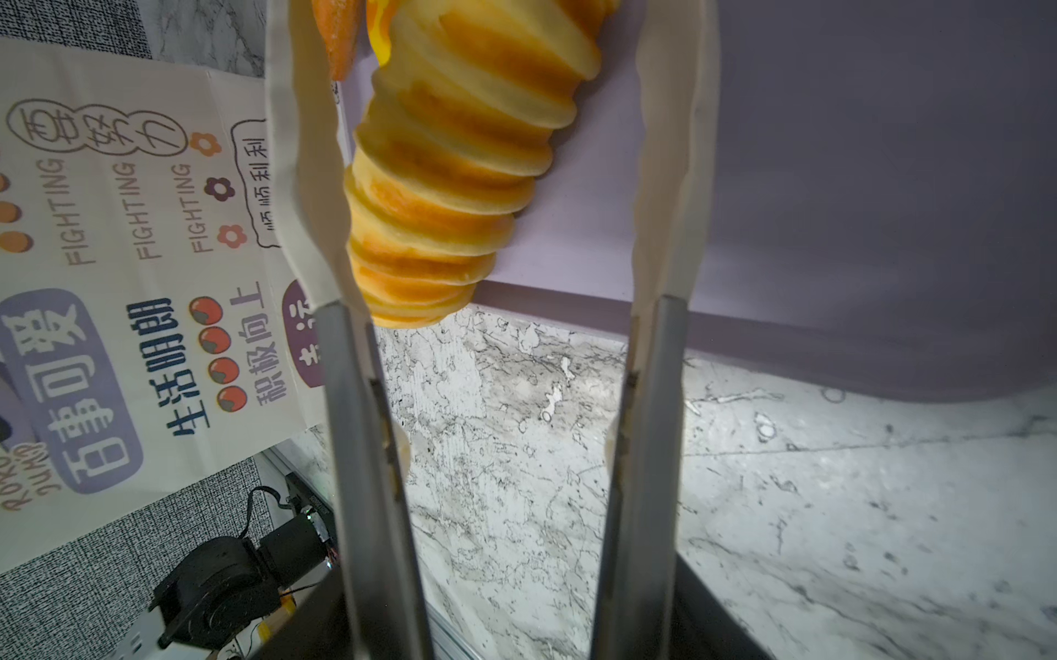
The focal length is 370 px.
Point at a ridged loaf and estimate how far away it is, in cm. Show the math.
Location: (457, 171)
Edge pixels: (355, 135), (545, 172)
Span in pixels = √((545 − 355)² + (172 − 135)²) = 194 px
Real span ≈ 6.2 cm
Depth = focal length × real span ÷ span in pixels = 370 × 6.2 ÷ 194 = 11.8 cm
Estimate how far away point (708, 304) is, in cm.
12.2
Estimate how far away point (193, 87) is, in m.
0.203
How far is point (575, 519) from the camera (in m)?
0.191
